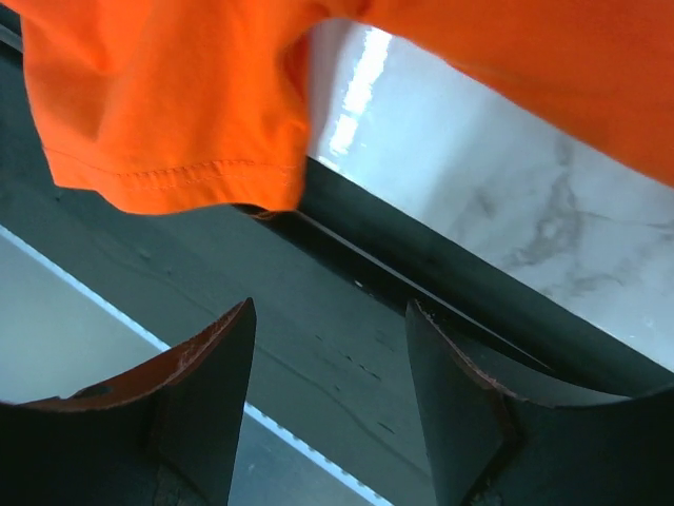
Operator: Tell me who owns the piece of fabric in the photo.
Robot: I can't tell who owns the fabric from a photo.
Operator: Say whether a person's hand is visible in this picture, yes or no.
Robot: No, none is visible.
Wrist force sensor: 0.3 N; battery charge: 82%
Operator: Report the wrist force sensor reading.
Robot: 0.3 N
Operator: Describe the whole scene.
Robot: A bright orange piece of fabric with a stitched hem lies on a glossy white surface with grey marble-like veining, and part of it hangs over the dark edge. Below is a dark surface crossed by a pale diagonal strip. Two dark gripper fingers reach in from the bottom of the view.
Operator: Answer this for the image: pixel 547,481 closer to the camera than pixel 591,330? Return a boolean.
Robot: True
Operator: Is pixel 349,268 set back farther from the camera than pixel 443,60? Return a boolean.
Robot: True
